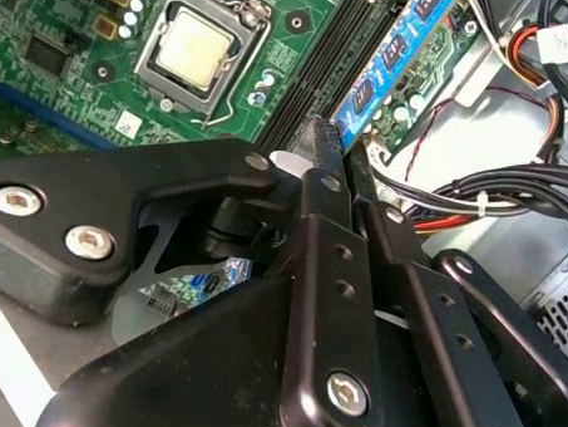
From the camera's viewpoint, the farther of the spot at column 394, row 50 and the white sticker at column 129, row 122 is the white sticker at column 129, row 122.
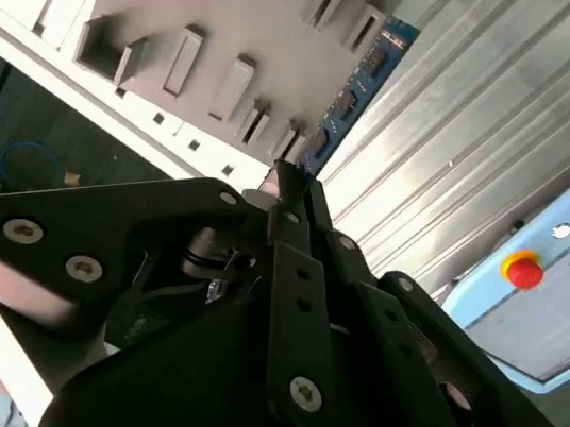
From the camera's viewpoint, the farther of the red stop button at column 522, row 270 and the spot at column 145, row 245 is the red stop button at column 522, row 270.
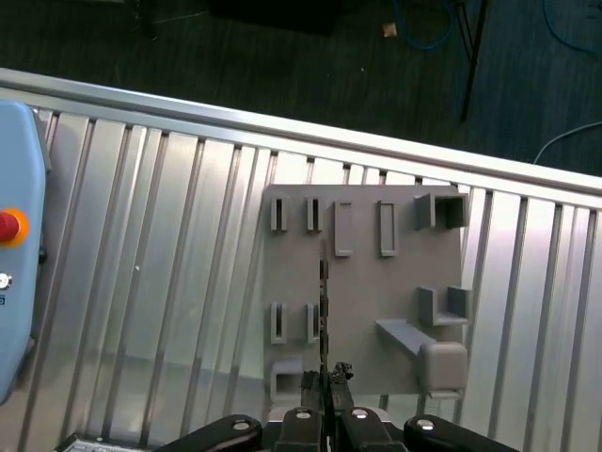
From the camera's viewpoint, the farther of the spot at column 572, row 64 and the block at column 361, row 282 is the spot at column 572, row 64.
